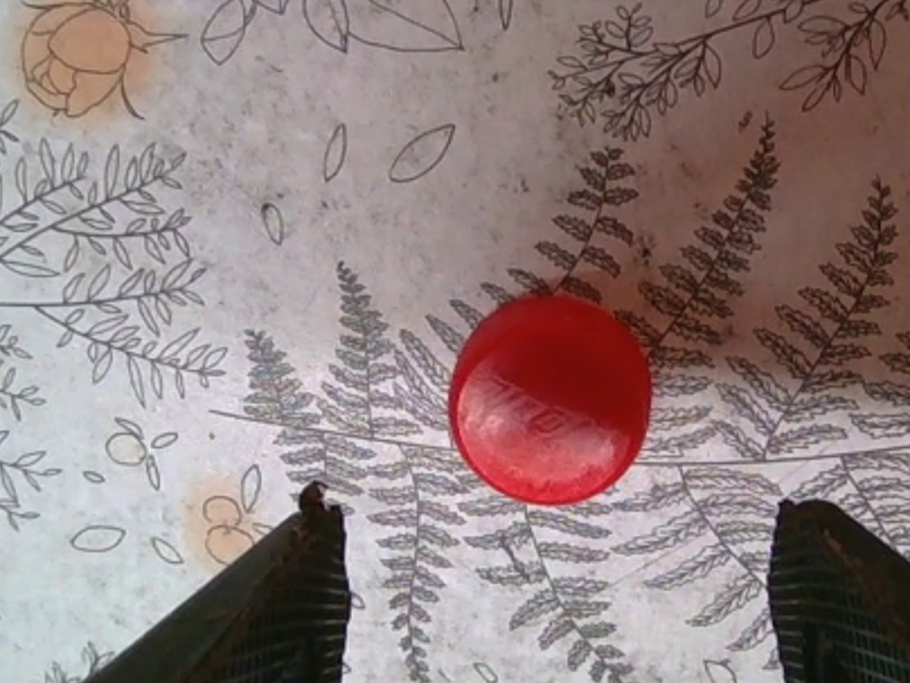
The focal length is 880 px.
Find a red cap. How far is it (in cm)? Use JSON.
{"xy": [552, 375], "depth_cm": 12.4}
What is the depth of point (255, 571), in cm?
7.5
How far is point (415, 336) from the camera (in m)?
0.137
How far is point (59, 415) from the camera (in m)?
0.148
